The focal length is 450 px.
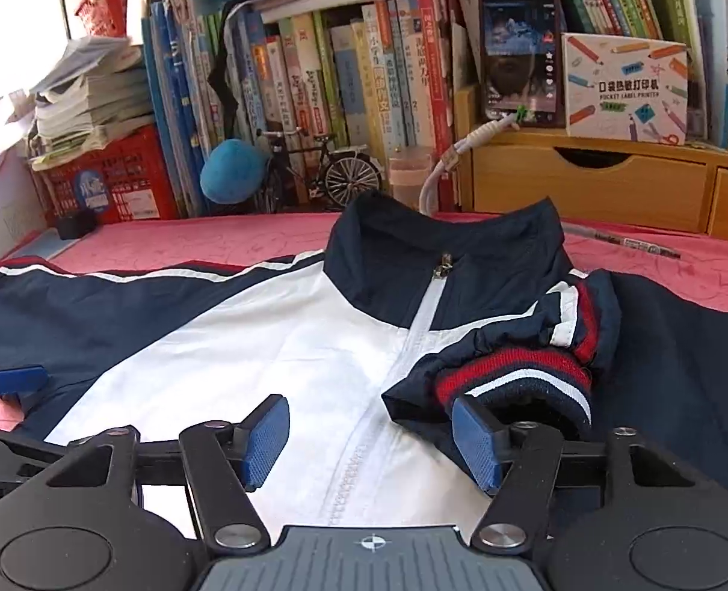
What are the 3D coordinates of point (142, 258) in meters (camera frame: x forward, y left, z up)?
(0.487, 0.262, 0.044)

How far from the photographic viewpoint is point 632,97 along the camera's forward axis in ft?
1.033

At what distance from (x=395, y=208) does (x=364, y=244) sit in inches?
1.98

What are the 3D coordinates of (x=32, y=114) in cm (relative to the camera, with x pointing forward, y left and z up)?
(60.5, 60.4, 32.9)

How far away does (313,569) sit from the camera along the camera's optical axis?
0.050m

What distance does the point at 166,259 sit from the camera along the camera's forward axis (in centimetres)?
47.4

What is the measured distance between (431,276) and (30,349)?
377 mm

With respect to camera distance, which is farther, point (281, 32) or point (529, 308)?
point (281, 32)

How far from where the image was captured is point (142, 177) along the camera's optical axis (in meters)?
0.543

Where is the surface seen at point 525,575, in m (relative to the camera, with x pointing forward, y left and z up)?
(0.047, -0.021, -0.036)

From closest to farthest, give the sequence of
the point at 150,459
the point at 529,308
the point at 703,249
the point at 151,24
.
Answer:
the point at 150,459 → the point at 529,308 → the point at 703,249 → the point at 151,24

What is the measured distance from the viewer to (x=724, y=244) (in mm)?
325

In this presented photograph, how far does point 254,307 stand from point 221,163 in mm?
225

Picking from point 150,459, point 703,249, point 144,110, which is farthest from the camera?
point 144,110

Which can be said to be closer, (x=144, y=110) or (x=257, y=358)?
(x=257, y=358)

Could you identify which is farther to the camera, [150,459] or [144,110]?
[144,110]

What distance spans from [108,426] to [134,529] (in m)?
0.234

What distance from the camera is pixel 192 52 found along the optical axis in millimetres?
443

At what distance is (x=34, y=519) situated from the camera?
4.9 cm

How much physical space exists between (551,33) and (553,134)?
0.105 m

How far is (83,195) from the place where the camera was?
2.017 feet

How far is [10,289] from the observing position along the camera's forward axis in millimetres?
442

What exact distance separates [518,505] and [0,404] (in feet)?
1.348
